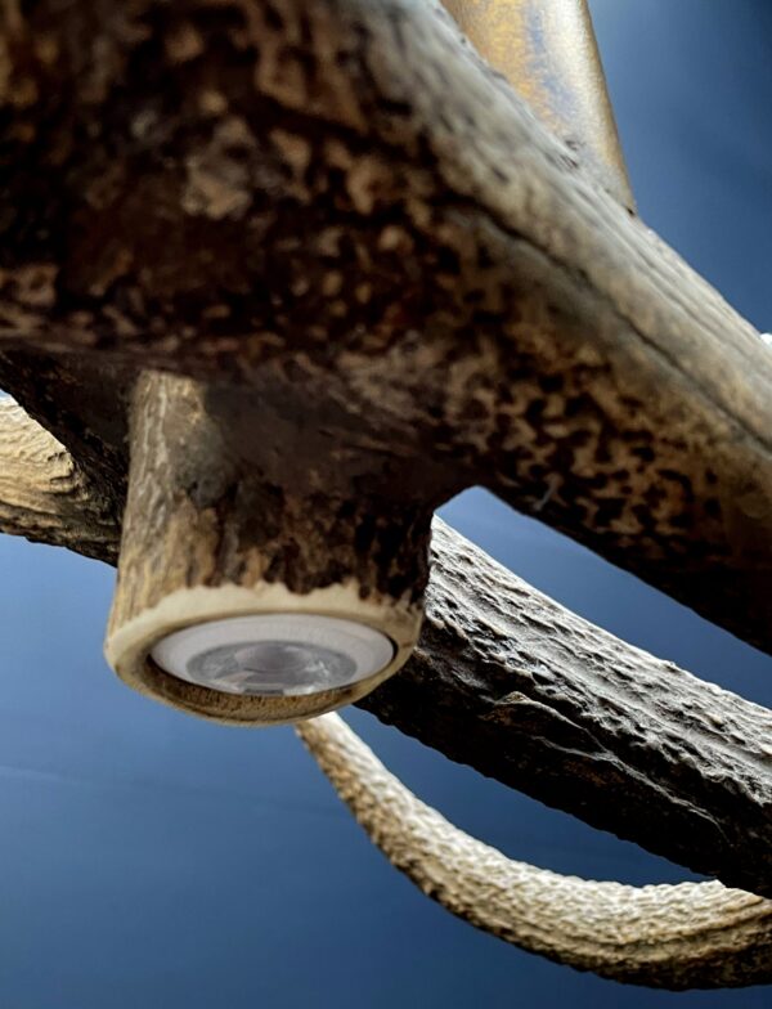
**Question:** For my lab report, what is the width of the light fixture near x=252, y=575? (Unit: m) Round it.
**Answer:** approx. 0.05 m

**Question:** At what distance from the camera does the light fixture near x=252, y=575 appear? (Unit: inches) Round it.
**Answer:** approx. 10 in

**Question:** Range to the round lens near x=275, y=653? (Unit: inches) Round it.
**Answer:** approx. 11 in

